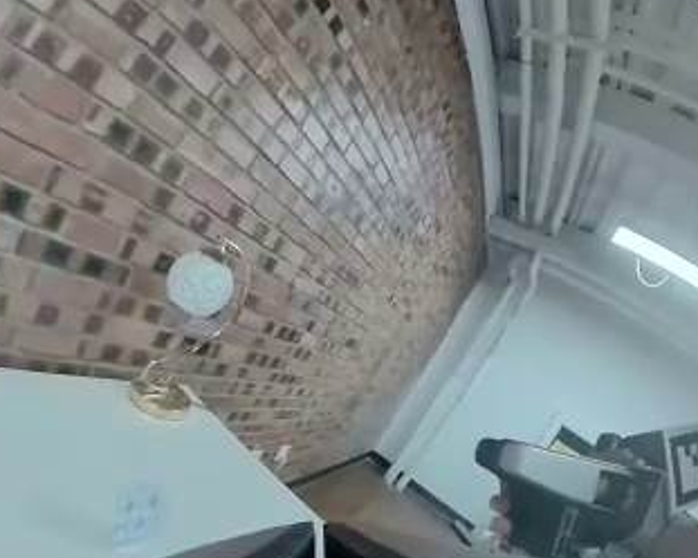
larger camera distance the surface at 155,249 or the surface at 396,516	surface at 396,516
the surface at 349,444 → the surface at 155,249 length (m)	2.30
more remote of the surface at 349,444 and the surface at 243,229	surface at 349,444
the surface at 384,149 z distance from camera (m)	1.21
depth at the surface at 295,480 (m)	1.91
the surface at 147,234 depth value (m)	0.64
